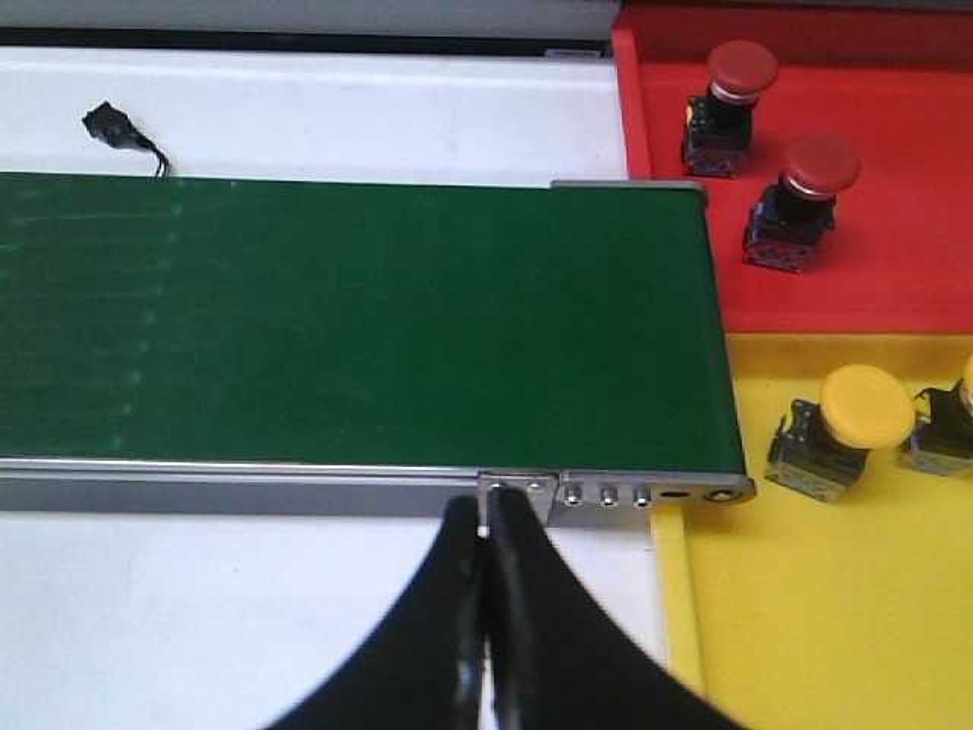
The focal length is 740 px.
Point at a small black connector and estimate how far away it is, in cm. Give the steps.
Location: (110, 125)
Edges: (88, 112), (167, 161)
Span in the image = sqrt((167 - 88)^2 + (161 - 112)^2) = 93 px
Physical span: about 5.9 cm
Depth = focal length * physical span / span in the image = 740 * 5.9 / 93 = 46.9 cm
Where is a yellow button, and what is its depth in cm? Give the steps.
Location: (867, 406)
Edges: (821, 406), (912, 406)
Span in the image = 912 - 821 = 91 px
Physical span: about 3.6 cm
Depth = focal length * physical span / span in the image = 740 * 3.6 / 91 = 29.3 cm
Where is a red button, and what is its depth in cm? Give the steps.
Location: (741, 64)
Edges: (709, 67), (777, 67)
Span in the image = 777 - 709 = 68 px
Physical span: about 3.6 cm
Depth = focal length * physical span / span in the image = 740 * 3.6 / 68 = 39.2 cm
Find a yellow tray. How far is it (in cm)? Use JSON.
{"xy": [815, 615], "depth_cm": 33.6}
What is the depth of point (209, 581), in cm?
34.2
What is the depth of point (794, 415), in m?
0.345
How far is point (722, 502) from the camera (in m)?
0.311
